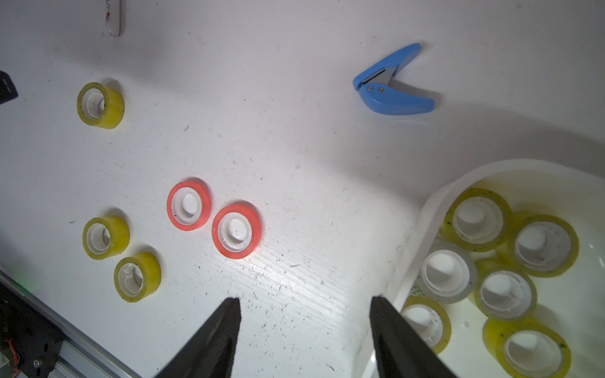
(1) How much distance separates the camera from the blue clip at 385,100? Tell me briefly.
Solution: Looks like 0.178 m.
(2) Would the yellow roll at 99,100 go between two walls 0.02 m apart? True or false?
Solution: False.
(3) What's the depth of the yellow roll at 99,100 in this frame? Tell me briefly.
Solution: About 0.260 m.
